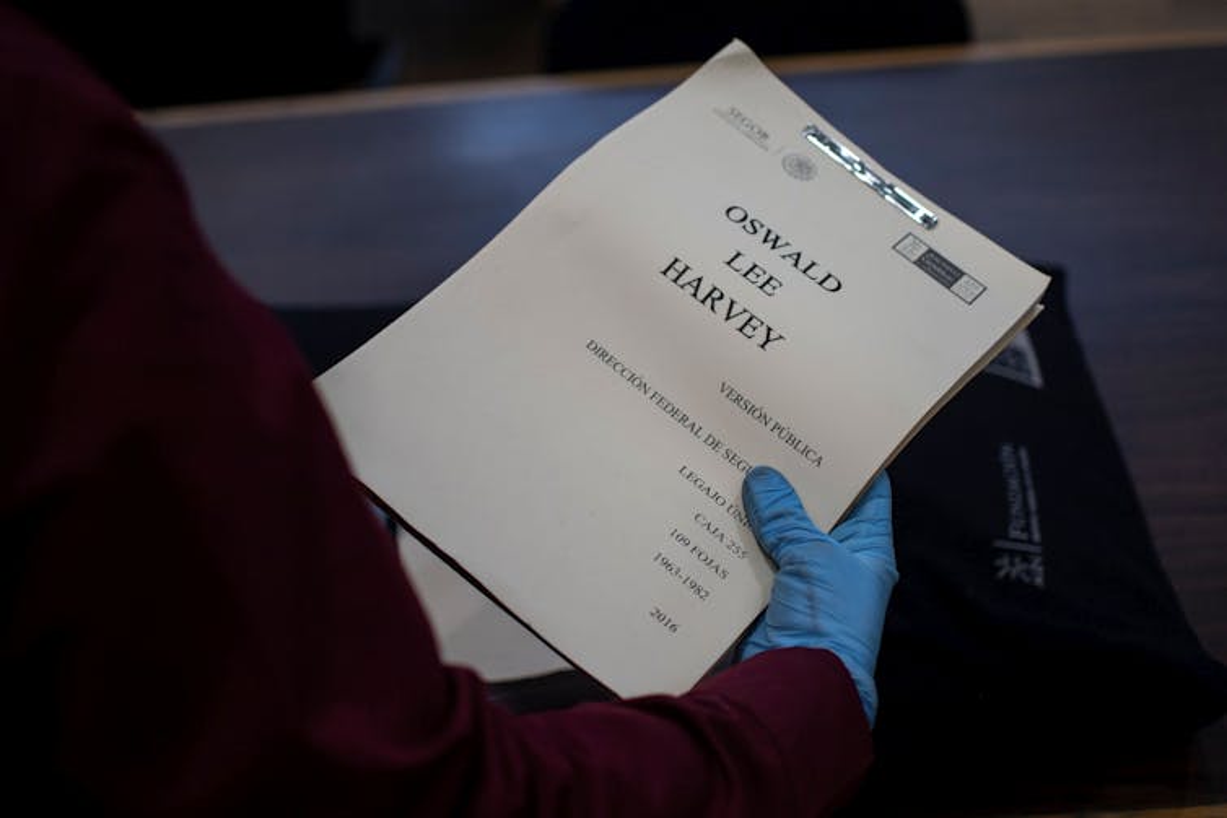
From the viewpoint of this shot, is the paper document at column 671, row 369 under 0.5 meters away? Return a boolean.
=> False
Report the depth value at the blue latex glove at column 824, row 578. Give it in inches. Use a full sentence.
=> The blue latex glove at column 824, row 578 has a depth from the camera of 32.4 inches.
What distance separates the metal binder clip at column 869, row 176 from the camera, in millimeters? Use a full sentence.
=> Along the camera's viewing axis, the metal binder clip at column 869, row 176 is 880 millimeters out.
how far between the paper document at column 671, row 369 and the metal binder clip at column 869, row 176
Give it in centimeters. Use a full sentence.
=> From the paper document at column 671, row 369 to the metal binder clip at column 869, row 176 it is 15.3 centimeters.
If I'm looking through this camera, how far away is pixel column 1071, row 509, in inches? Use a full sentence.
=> In this image, the depth of pixel column 1071, row 509 is roughly 38.2 inches.
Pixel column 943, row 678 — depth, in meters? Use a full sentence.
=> The distance between the lens and pixel column 943, row 678 is 0.897 meters.
